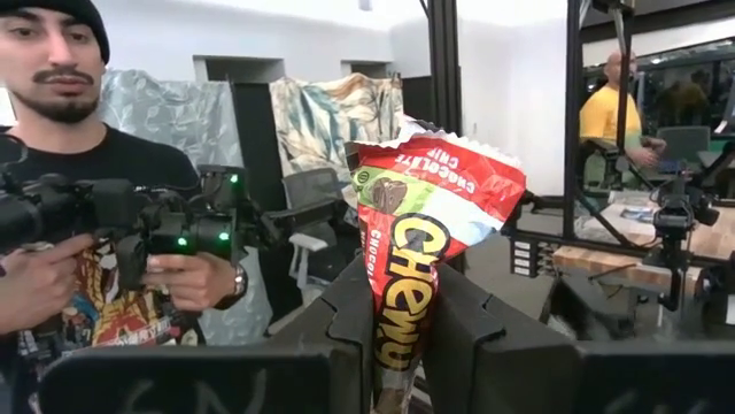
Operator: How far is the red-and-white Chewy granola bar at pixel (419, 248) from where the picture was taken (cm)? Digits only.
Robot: 7.9
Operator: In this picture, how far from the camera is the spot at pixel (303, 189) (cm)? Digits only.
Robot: 261.2
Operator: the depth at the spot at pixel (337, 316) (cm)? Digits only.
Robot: 6.6
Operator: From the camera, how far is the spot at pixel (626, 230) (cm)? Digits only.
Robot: 162.7
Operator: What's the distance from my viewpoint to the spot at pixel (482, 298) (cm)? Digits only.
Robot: 7.4
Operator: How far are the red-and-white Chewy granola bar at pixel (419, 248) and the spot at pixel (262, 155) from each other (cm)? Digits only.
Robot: 263.3
